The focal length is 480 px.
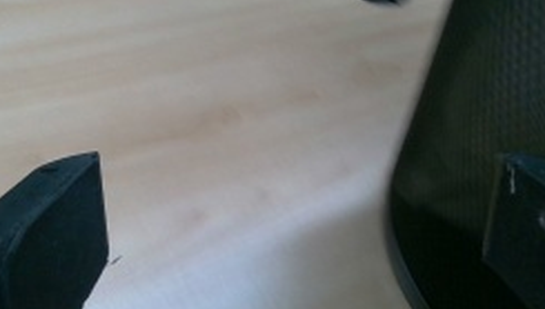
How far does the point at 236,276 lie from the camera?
0.22 m

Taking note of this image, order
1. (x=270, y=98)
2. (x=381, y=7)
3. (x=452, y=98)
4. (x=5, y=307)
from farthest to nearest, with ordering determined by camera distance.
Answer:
(x=381, y=7)
(x=270, y=98)
(x=452, y=98)
(x=5, y=307)

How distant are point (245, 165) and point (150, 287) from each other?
0.08m

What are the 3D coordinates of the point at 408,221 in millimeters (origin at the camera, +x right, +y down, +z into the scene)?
(62, 31, 226)

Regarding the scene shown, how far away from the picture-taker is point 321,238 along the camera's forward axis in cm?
23.6

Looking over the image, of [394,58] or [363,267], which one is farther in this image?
[394,58]

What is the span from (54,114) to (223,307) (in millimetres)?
148

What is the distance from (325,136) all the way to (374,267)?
0.274 feet

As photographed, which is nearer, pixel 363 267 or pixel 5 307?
pixel 5 307

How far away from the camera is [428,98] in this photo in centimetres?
20.4

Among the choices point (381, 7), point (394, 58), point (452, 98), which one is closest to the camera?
point (452, 98)

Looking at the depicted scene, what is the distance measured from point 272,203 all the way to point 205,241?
40mm

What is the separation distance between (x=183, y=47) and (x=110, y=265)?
161mm

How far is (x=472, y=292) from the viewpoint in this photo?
199 millimetres

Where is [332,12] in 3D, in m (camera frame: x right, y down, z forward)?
(0.045, -0.107, 0.365)

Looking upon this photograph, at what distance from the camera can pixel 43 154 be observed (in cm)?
24.9

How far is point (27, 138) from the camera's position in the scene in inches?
10.03

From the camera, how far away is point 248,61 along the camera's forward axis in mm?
318

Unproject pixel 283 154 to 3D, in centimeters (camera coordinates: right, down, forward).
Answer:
(0.6, 0.0, 26.8)

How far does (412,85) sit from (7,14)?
27.8 cm

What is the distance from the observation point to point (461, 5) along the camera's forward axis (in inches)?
7.03

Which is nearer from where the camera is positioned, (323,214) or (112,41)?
(323,214)

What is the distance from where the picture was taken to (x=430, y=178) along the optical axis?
208 millimetres
